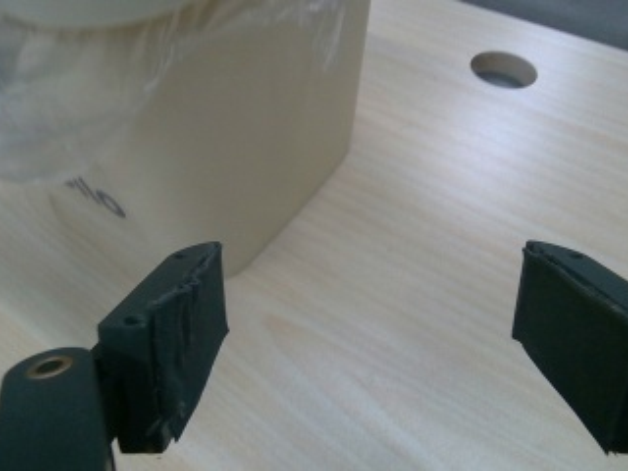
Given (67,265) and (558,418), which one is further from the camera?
(67,265)

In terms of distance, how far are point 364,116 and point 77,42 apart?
205 millimetres

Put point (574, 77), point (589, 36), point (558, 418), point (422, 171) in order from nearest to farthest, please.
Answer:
1. point (558, 418)
2. point (422, 171)
3. point (574, 77)
4. point (589, 36)

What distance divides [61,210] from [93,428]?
218 millimetres

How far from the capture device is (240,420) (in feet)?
0.564

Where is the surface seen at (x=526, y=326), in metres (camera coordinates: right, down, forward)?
(0.046, 0.020, 0.090)

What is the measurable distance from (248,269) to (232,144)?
7.8cm

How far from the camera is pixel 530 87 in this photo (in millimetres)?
305

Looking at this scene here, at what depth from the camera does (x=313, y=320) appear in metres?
0.197

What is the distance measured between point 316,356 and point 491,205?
0.434 ft

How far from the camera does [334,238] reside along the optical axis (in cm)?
22.5

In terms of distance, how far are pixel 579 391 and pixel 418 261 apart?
14.1 centimetres

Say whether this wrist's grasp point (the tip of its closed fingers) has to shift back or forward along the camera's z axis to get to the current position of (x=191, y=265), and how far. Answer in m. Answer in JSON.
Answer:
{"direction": "back", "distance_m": 0.026}

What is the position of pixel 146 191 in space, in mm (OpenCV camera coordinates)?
(-59, -16, 153)

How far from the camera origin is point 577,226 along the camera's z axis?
0.229 meters

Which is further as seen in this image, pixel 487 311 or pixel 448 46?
pixel 448 46

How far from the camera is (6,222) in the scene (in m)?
0.232

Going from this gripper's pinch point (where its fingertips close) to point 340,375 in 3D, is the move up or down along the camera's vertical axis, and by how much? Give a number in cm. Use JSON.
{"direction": "down", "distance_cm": 5.2}

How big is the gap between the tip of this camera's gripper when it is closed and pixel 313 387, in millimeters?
88

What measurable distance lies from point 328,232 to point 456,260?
2.66 inches

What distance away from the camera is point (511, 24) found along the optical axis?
0.361m

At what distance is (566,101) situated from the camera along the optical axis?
296 millimetres

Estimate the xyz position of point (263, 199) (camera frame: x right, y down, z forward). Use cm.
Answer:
(-2.2, -1.6, 19.4)

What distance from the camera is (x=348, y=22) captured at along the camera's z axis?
0.178m

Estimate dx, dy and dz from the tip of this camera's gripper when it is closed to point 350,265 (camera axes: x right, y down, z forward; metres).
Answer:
(0.005, 0.007, 0.102)

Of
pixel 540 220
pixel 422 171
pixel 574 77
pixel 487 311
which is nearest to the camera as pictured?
pixel 487 311
